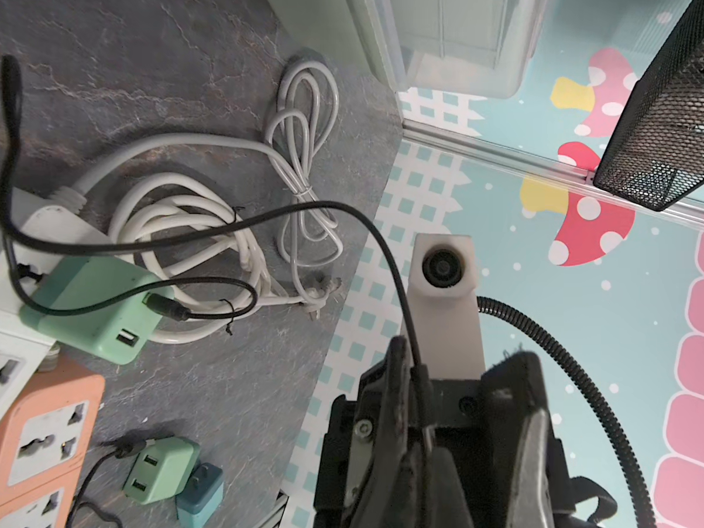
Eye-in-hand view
Checking point (0, 180) against point (524, 181), the farther from the camera turns out to be point (524, 181).
The distance from the camera to point (352, 53) is 32 centimeters.
From the lens, point (137, 421) is about 35 centimeters away.
Between point (406, 226) and point (54, 74), the lens is nearest to point (54, 74).
